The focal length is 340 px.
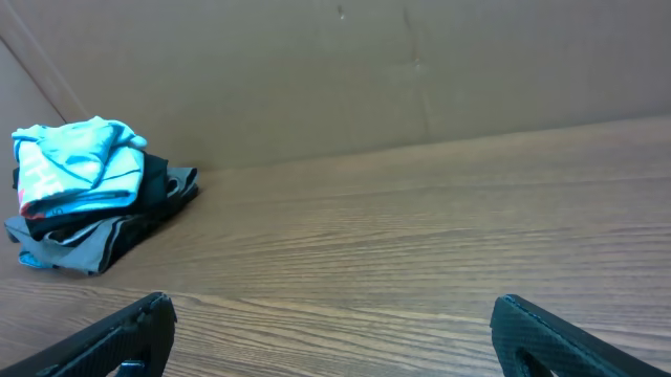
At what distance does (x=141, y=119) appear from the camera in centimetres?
80.9

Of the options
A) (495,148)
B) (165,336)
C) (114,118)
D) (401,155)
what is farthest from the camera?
(114,118)

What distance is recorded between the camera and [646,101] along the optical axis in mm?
487

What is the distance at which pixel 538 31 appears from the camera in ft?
1.589

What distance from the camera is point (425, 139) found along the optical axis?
2.034ft

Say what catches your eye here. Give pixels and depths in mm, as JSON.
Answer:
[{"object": "brown cardboard wall", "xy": [366, 72], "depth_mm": 588}, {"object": "shirt", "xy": [78, 162], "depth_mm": 529}]

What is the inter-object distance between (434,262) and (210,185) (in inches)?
21.36

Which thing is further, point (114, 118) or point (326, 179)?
point (114, 118)

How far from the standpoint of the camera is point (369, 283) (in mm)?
355

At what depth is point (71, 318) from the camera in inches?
17.68

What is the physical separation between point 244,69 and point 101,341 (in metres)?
0.655

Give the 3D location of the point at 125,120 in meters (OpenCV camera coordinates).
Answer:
(-0.508, -0.162, 0.828)

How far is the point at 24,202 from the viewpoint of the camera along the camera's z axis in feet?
1.614

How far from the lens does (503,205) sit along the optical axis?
0.403m

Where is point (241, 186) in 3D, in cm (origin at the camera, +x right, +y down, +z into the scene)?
(-18.4, 0.0, 68.9)

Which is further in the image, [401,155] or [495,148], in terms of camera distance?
[401,155]

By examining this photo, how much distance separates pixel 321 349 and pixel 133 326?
25.5 cm

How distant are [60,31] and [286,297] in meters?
0.811
